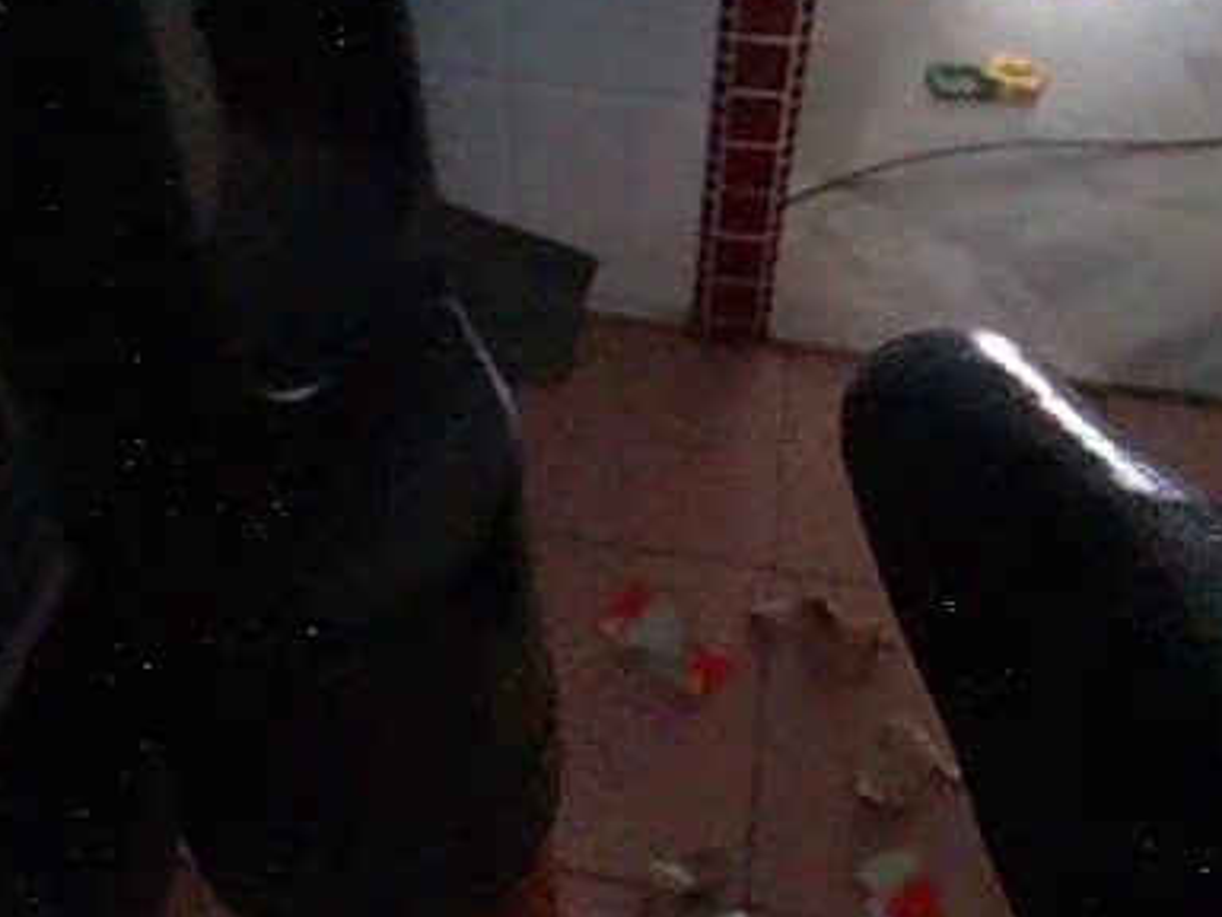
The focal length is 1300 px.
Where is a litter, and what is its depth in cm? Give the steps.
Position in the image: (644, 619)
Edges: (616, 596), (713, 693)
Size in the image = √((713 − 616)² + (693 − 596)²) = 137 px
Real size ≈ 10.6 cm
Distance from the camera = focal length × real size / size in the image = 1300 × 10.6 / 137 = 100.6 cm
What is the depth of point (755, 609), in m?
1.002
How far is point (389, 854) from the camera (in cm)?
8.0
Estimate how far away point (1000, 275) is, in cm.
129.0
